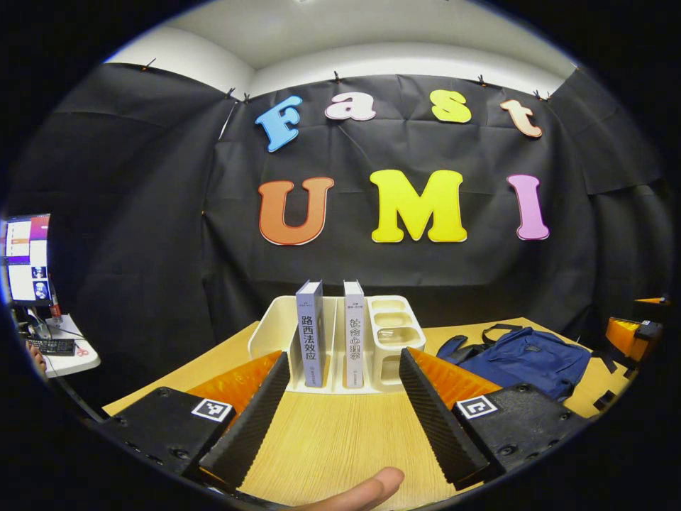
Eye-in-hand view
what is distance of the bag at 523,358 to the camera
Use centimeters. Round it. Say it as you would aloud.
twenty-eight centimetres
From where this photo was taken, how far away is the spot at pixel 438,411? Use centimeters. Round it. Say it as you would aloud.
seven centimetres
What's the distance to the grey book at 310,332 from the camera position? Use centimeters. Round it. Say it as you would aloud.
thirty-seven centimetres
